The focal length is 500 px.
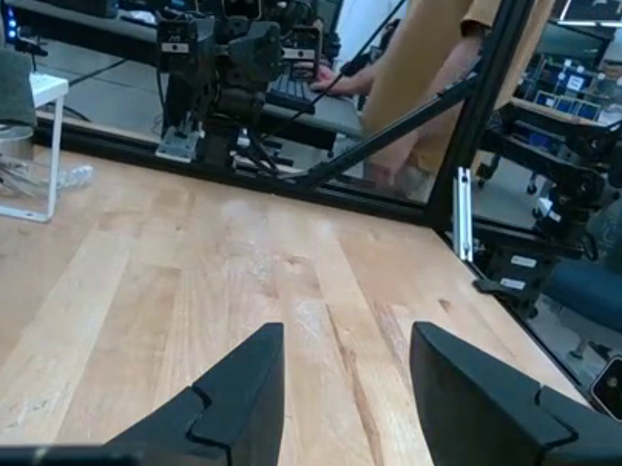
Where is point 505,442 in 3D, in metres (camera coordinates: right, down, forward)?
(0.026, 0.028, 0.066)

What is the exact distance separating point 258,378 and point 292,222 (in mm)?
595

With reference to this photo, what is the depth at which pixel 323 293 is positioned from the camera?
19.78 inches

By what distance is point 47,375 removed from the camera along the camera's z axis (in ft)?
0.986

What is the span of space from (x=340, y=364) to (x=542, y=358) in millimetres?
232

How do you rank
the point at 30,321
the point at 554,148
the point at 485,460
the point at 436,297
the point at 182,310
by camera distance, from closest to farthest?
the point at 485,460
the point at 30,321
the point at 182,310
the point at 436,297
the point at 554,148

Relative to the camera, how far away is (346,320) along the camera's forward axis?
0.468m

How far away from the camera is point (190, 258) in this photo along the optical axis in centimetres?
49.7

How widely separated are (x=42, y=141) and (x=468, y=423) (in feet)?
2.449

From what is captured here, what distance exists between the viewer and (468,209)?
2.514ft

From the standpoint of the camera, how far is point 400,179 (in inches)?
35.20

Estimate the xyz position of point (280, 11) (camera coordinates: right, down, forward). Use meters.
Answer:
(-0.036, -0.257, 0.590)

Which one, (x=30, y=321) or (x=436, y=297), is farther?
(x=436, y=297)

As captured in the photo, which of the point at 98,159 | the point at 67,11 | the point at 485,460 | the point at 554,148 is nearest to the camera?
the point at 485,460

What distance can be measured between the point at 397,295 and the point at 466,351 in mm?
463

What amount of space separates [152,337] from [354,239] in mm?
358

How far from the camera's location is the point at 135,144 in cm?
74.6

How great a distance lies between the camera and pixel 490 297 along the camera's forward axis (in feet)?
2.015

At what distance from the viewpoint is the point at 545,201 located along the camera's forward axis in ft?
3.013

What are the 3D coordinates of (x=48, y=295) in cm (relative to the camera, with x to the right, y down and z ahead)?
(-20.2, 4.8, 37.6)

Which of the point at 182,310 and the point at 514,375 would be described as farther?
the point at 182,310

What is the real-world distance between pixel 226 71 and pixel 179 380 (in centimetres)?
46.4

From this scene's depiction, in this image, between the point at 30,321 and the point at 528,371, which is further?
the point at 528,371
